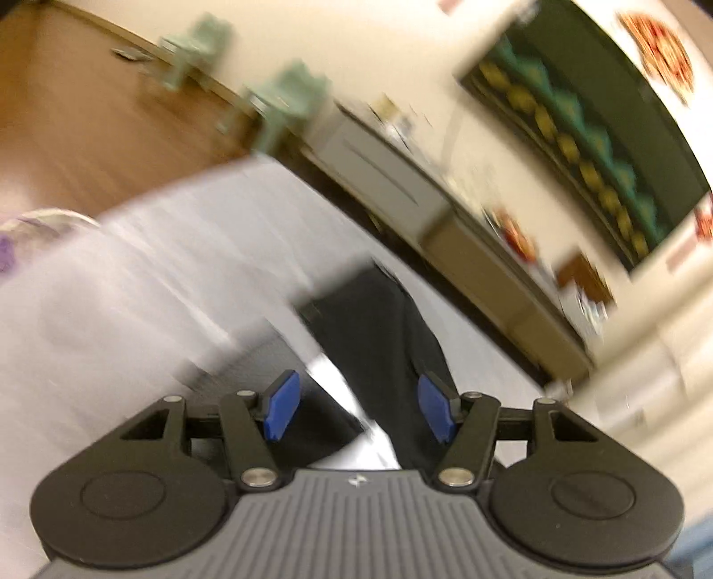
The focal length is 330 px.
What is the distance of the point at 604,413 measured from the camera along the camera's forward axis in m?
1.501

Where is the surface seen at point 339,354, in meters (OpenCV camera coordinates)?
(-0.021, 0.060, 0.363)

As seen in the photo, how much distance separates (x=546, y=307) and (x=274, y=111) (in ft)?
5.127

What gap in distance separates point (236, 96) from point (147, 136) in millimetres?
797

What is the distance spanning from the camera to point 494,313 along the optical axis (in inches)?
57.82

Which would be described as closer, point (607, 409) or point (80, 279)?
point (80, 279)

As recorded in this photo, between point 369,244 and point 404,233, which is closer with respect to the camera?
point 369,244

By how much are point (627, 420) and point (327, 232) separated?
2114 millimetres

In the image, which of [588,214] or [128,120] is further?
[588,214]

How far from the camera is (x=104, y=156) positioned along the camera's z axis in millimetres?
877

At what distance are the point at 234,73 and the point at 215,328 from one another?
2009mm

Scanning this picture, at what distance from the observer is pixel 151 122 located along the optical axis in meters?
1.140

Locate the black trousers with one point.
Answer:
[383, 329]

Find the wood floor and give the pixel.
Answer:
(90, 112)

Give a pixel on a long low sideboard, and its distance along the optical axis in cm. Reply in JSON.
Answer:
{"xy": [489, 267], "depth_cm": 137.5}

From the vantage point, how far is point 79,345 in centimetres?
19.5

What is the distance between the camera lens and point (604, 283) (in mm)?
1521

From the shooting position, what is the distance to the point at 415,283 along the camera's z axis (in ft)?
1.880

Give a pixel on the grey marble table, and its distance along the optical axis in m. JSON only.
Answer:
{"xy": [156, 289], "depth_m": 0.274}

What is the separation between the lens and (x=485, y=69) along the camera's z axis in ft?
3.829

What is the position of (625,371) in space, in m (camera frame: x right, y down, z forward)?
(1.582, 0.424, 1.460)
